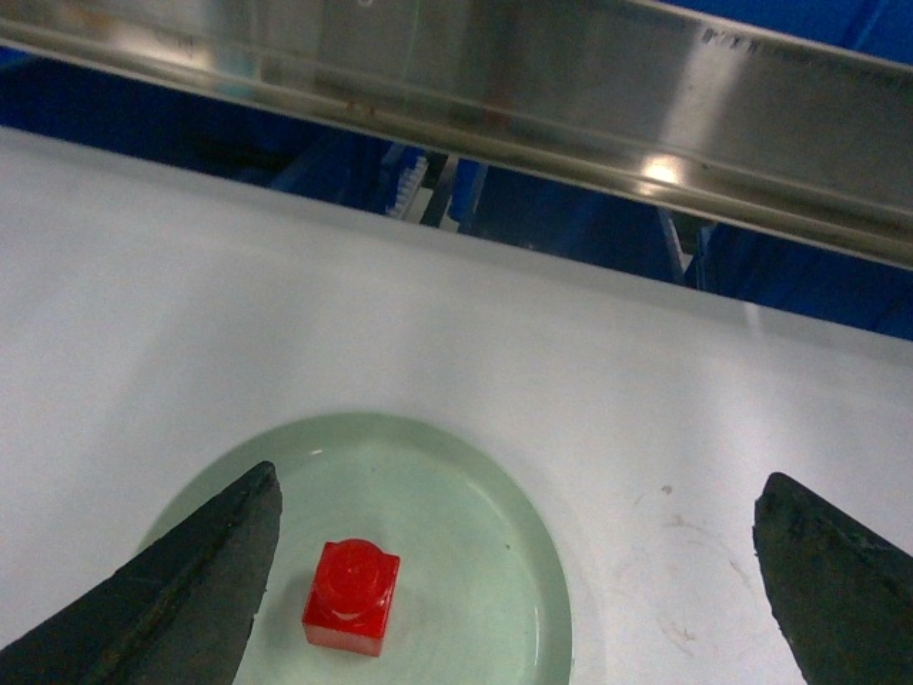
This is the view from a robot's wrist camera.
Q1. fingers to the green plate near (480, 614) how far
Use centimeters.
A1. 17.7 centimeters in a straight line.

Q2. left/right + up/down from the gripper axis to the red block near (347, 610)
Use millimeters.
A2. It's 53 millimeters left and 109 millimeters down.

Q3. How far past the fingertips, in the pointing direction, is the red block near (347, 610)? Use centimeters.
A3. Roughly 5.3 centimeters.

